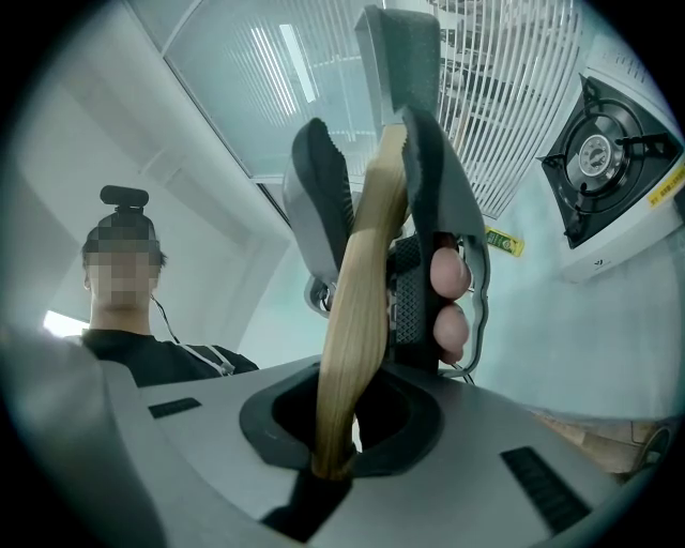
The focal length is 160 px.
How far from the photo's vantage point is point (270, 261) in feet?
6.918

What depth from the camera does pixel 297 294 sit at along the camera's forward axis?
1698 mm

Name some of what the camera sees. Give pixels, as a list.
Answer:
- stove [615, 161]

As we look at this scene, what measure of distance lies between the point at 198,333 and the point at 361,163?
288.1 cm

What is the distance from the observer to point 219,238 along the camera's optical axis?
74.06 inches

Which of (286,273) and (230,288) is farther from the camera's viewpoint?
(230,288)

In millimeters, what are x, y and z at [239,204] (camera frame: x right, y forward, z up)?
(-1147, 1520, 754)

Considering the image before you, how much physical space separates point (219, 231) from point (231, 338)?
1509 mm

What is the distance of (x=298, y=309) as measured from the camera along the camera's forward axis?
1645 mm

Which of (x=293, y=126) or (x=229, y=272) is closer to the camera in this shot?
(x=293, y=126)

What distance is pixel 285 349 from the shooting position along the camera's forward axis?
155.8cm

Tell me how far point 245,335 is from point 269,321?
1.416ft

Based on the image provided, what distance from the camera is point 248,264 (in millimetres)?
2201

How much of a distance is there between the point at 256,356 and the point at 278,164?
6.262 feet

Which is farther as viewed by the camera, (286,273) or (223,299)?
(223,299)

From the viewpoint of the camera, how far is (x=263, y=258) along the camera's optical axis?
2.157m

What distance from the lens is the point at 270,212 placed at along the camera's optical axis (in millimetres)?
1456

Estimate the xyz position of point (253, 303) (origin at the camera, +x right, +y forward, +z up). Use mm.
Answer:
(-1218, 1994, -401)
